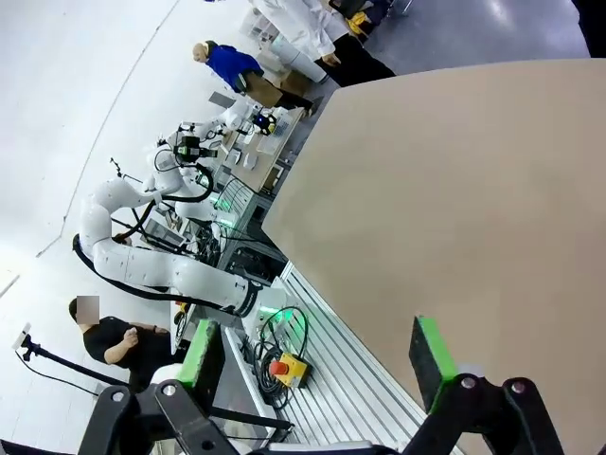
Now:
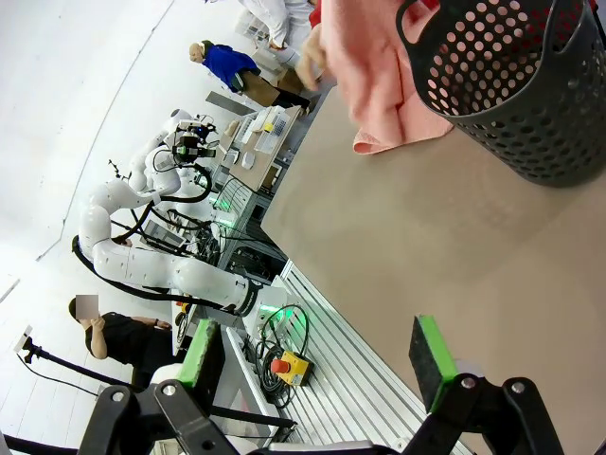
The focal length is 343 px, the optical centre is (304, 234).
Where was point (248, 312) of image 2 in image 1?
[247, 313]
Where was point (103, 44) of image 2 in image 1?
[107, 42]
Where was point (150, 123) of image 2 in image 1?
[152, 123]
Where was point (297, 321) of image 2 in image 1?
[296, 323]
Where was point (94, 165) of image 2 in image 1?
[95, 163]
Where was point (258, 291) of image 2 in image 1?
[257, 292]
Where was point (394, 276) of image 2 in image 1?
[394, 280]
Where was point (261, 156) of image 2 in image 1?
[263, 157]
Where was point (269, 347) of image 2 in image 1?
[267, 348]
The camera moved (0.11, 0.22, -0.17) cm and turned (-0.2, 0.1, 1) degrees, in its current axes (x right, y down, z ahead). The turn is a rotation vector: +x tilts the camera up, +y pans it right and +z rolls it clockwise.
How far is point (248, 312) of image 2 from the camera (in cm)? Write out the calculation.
Same point in image 1: (247, 313)
Lens distortion: small
Corrected for the turn = (247, 313) rotated by (0.2, -0.1, -1) degrees = (248, 313)
Shift in y = 313 - 312 = 1 px, too small to triangulate
Depth ≈ 113.0 cm
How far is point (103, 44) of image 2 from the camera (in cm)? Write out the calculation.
Same point in image 1: (107, 42)
Lens distortion: too large to triangulate
Depth ≈ 270.4 cm
